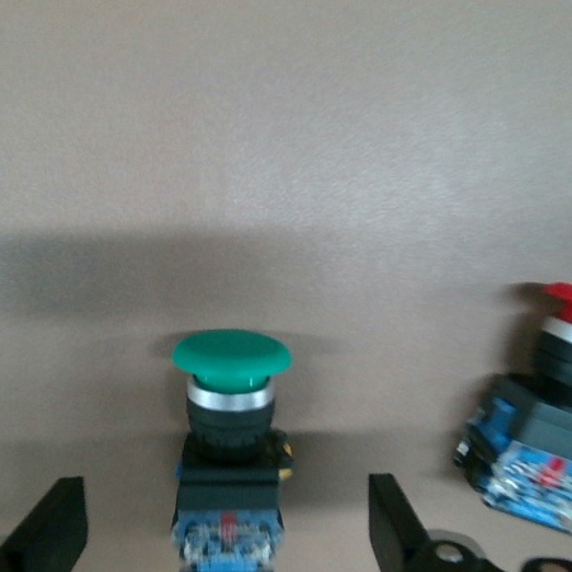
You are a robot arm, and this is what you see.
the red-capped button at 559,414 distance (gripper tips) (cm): 10.9
